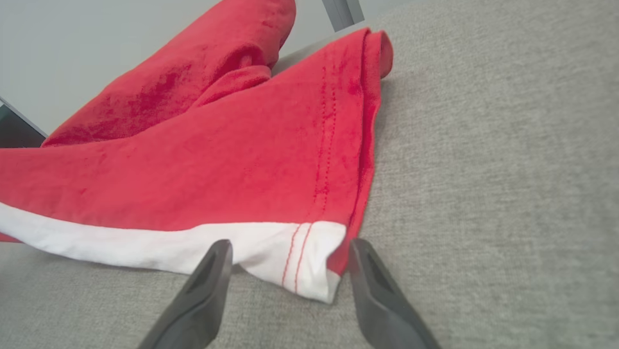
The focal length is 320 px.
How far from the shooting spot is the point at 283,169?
14.1cm

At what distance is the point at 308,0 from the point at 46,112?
0.831 m

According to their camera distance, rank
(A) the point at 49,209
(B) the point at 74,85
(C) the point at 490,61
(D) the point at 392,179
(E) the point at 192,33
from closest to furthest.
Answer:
1. (D) the point at 392,179
2. (C) the point at 490,61
3. (A) the point at 49,209
4. (E) the point at 192,33
5. (B) the point at 74,85

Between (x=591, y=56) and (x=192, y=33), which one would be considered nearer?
(x=591, y=56)

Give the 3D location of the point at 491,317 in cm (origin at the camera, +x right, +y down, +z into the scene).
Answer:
(4.3, 3.3, 7.3)

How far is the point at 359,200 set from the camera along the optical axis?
0.116 m

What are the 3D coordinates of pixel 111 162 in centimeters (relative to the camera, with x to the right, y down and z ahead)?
(-12.7, -0.8, 19.6)

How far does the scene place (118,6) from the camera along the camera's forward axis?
65.6 centimetres

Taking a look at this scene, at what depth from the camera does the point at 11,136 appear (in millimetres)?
1491

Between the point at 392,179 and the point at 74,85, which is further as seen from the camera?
the point at 74,85

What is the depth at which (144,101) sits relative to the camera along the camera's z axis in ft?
0.703

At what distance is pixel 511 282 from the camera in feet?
0.251

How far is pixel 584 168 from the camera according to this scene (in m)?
0.089

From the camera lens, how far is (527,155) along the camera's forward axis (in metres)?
0.100

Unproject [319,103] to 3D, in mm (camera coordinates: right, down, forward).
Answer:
(4, -31, 146)

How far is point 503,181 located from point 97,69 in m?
0.926

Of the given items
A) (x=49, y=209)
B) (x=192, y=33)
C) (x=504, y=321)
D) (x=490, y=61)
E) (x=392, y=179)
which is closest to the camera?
(x=504, y=321)

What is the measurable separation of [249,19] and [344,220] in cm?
17.5

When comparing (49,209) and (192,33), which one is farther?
(192,33)

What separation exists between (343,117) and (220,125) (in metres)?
0.067

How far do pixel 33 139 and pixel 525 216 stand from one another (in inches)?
82.79

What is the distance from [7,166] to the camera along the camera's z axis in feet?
0.626
